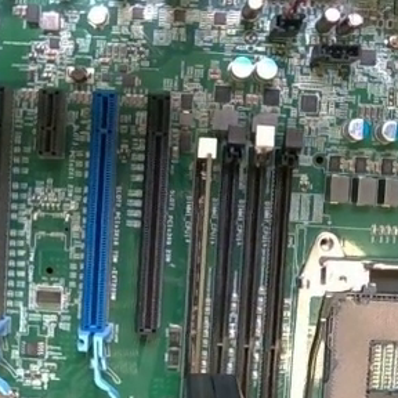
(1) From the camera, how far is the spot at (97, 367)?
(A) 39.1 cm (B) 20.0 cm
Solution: B
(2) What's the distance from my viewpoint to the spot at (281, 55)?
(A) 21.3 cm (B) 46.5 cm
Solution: A
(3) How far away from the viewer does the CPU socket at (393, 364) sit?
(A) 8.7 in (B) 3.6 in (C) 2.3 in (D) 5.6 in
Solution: A
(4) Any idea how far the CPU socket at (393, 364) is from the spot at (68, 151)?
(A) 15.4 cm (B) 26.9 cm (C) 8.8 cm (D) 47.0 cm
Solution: A
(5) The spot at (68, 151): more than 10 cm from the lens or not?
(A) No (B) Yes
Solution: B
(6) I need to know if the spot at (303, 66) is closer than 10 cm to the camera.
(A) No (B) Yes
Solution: A
